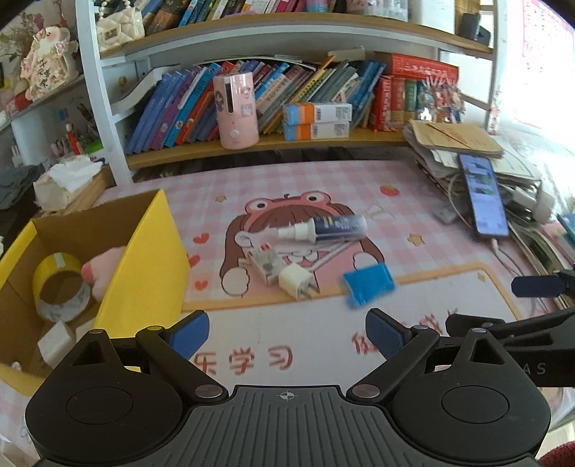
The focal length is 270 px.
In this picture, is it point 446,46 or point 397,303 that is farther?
point 446,46

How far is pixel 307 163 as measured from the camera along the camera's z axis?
555 mm

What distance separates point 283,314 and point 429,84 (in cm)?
61.4

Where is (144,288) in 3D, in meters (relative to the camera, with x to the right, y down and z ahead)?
(-0.124, 0.034, 0.204)

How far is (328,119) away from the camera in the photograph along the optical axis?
21.10 inches

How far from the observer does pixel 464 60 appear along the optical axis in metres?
0.590

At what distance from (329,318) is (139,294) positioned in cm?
18.6

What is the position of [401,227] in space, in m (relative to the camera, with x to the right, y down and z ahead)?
(0.172, -0.031, 0.382)

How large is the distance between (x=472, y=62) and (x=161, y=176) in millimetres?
1062

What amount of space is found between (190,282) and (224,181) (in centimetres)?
26.6

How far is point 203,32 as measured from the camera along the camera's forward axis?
422 mm

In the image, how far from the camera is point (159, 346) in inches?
3.14

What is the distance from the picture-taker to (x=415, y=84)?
57.0cm

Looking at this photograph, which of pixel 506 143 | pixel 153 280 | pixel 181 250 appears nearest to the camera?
pixel 153 280

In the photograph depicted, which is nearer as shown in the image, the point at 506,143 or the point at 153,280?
the point at 153,280

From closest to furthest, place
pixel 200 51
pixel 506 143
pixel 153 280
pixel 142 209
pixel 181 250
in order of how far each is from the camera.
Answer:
pixel 153 280 → pixel 142 209 → pixel 181 250 → pixel 506 143 → pixel 200 51

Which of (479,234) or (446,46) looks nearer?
(479,234)

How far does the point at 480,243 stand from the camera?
344mm

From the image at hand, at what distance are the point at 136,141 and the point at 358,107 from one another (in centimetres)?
56.5

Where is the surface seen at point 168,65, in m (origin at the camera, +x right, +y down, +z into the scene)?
(-0.306, -0.462, 0.512)

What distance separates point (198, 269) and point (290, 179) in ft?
0.863

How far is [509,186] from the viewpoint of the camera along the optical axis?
1.170ft

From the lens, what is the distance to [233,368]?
233mm
